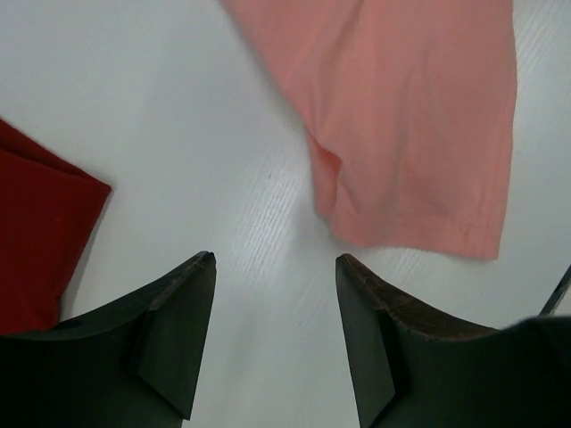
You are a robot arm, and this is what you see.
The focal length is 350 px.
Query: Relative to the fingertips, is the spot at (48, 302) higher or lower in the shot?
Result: Lower
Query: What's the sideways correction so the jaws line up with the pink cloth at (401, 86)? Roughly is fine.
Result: Right by 9 cm
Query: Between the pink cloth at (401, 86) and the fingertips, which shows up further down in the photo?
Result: The fingertips
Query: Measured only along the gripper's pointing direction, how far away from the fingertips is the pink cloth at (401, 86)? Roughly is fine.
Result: 16 cm
